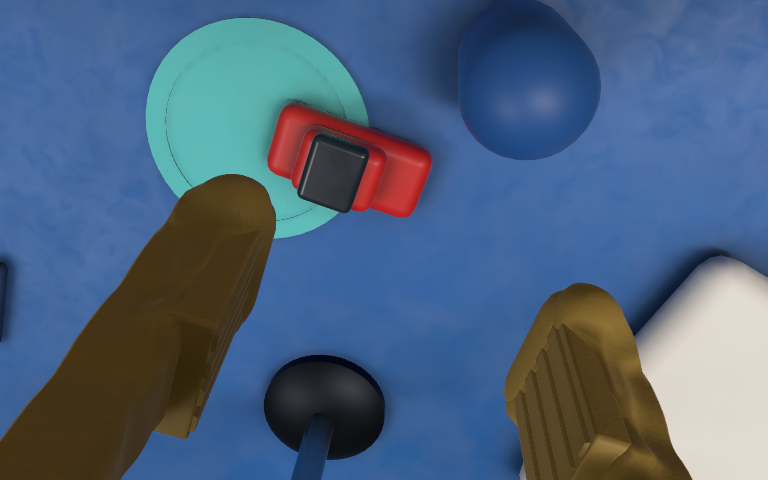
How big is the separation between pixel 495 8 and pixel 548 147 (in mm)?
135

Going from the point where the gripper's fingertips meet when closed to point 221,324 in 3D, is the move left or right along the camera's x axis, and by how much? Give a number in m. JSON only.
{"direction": "left", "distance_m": 0.025}

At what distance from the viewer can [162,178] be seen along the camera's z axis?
24.83 inches

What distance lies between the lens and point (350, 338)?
684 millimetres

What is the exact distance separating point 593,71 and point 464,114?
8.2 cm

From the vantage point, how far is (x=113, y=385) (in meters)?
0.083

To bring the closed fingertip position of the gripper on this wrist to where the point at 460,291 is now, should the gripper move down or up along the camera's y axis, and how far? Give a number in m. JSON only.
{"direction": "down", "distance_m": 0.035}

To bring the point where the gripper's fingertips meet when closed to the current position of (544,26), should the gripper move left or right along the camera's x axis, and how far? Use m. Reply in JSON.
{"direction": "right", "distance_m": 0.095}

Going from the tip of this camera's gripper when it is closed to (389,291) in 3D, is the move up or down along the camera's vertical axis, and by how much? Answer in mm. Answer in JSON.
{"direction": "down", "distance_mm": 35}

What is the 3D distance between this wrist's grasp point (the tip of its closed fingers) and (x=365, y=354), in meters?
0.564

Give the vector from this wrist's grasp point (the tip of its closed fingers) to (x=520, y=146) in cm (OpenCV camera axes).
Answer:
(8.2, -6.9, 31.1)

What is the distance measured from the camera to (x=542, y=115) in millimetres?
427

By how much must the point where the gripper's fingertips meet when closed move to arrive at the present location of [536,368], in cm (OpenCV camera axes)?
(2.5, 1.2, -0.5)

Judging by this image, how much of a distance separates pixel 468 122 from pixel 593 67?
0.082 metres

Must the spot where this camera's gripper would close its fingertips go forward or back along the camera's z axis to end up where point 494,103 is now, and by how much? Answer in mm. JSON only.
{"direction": "forward", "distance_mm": 298}

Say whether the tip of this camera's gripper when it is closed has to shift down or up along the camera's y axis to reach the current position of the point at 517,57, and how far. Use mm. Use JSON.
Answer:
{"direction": "up", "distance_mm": 119}

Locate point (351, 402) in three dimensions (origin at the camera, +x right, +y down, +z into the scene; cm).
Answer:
(-3.1, 15.4, 68.6)

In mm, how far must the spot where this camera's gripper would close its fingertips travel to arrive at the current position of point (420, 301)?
527

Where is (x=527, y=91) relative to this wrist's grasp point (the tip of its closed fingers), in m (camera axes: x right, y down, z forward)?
(0.082, -0.098, 0.287)

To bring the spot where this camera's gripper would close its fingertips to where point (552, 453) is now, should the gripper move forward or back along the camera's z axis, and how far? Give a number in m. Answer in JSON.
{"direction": "back", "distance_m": 0.022}
